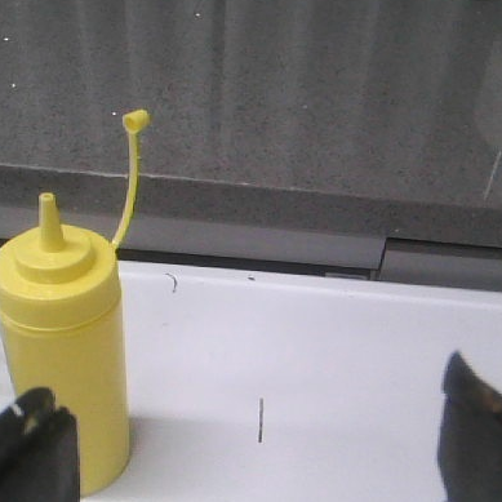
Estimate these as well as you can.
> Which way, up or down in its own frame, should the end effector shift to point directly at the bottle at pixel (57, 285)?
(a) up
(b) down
b
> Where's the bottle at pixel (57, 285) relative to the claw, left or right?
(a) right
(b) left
b
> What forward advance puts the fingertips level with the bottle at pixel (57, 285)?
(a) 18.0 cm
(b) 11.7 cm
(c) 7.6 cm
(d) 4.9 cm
a
